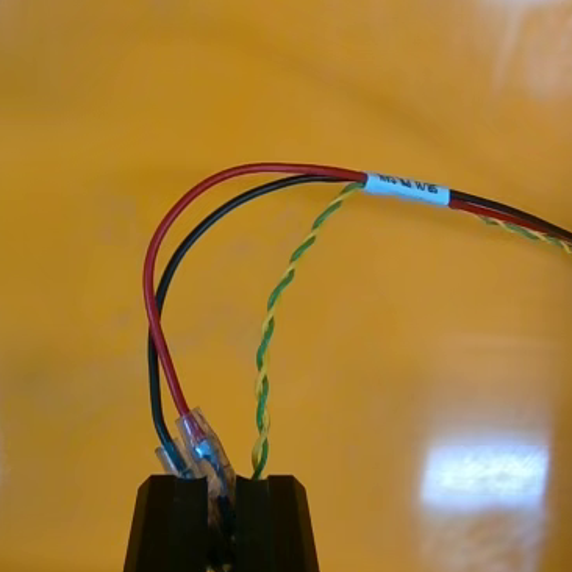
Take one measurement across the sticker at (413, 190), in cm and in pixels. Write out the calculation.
Actual span ≈ 2.3 cm
Edges: (367, 182), (448, 196)
Span in the image = √((448 - 367)² + (196 - 182)²) = 82 px
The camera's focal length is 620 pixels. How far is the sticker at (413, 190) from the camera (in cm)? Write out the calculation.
Distance from the camera = focal length × actual span / span in the image = 620 × 2.3 / 82 = 17.4 cm
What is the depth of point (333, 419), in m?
0.187
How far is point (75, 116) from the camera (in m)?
0.167
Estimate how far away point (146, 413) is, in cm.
18.7
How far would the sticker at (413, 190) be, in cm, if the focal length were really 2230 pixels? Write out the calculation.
Distance from the camera = focal length × actual span / span in the image = 2230 × 2.3 / 82 = 62.5 cm
